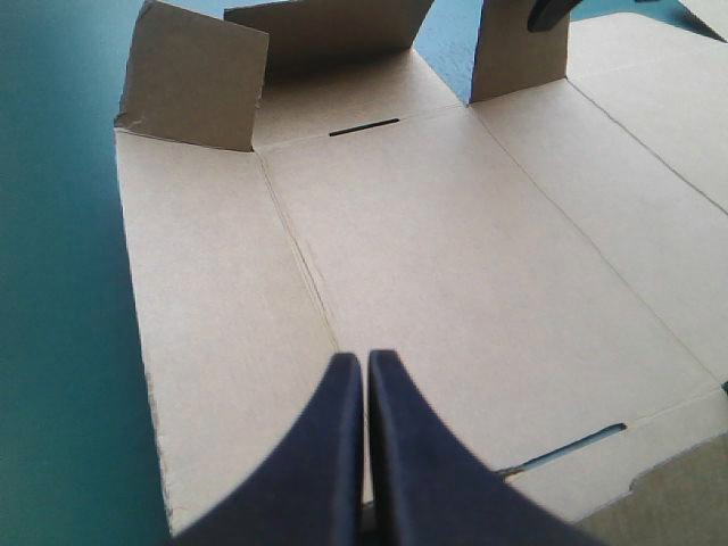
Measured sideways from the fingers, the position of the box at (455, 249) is sixty-two millimetres right.
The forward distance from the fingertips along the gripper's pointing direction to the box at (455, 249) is two hundred thirty-seven millimetres.
